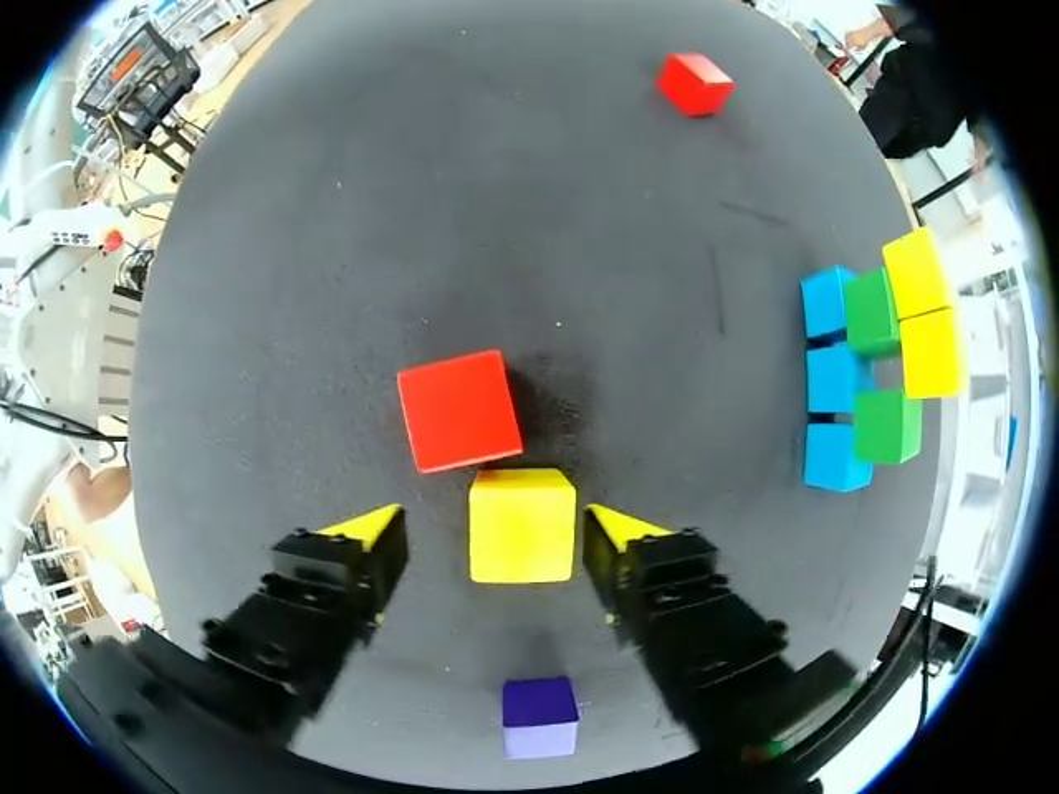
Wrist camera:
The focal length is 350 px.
Question: Compared to 2 centimetres, is the red cube @ <460, 409> wider? Return a boolean.
Answer: True

Question: Distance of the red cube @ <460, 409> from the lens? [cm] Digits only.
Answer: 9.3

Question: If you stretched a string from the red cube @ <460, 409> straight to the yellow cube @ <522, 525>, how long would it be? [cm] Digits only.
Answer: 3.6

